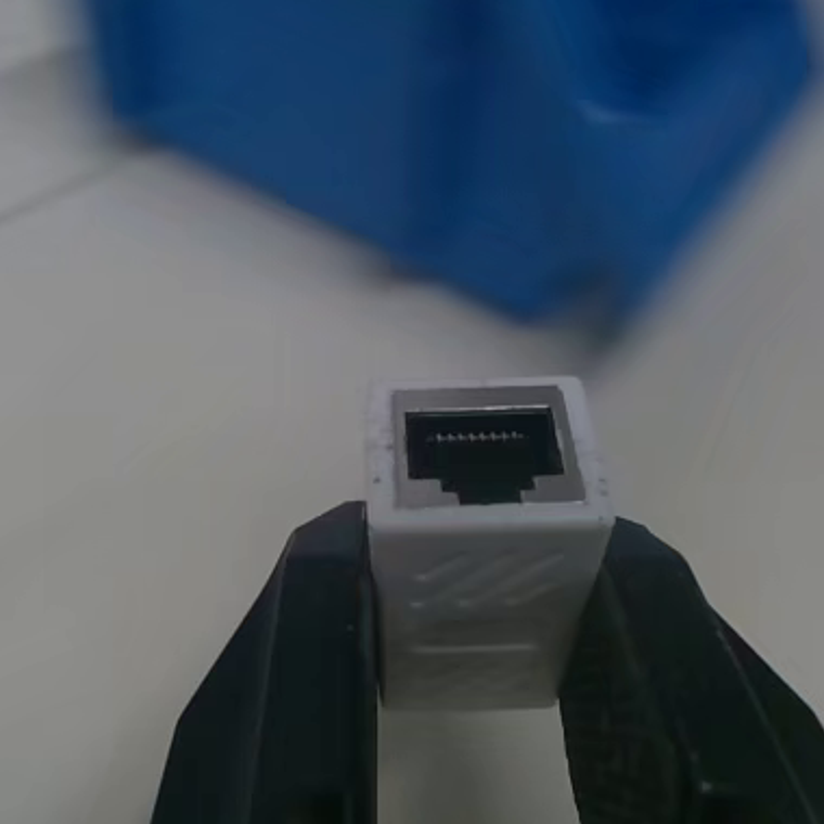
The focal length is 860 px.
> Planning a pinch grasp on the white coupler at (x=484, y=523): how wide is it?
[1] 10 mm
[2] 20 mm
2
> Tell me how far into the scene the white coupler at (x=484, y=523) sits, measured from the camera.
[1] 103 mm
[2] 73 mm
2
